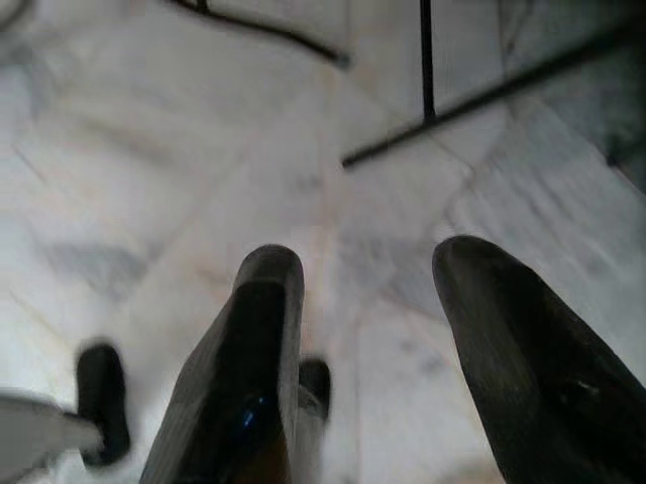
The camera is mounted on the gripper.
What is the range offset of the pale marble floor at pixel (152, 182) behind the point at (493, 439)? 24.1 inches
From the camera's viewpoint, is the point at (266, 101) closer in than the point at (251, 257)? no
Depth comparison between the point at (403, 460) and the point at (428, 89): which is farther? the point at (403, 460)
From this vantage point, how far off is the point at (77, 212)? 27.0 inches
